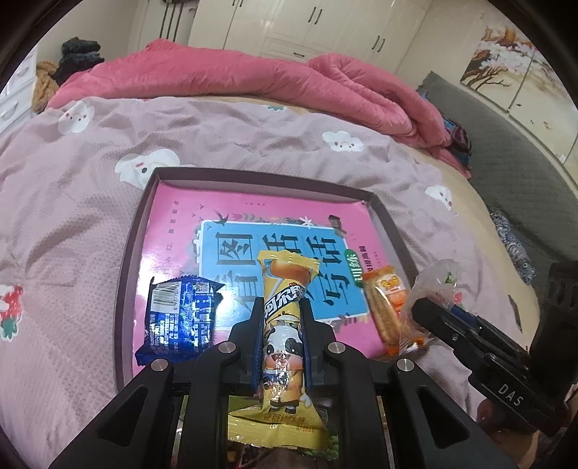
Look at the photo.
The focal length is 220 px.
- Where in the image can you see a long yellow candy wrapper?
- x=285, y=325
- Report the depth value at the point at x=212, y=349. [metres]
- The depth is 0.077 m.
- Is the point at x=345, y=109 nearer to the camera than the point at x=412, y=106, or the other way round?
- The point at x=345, y=109 is in front.
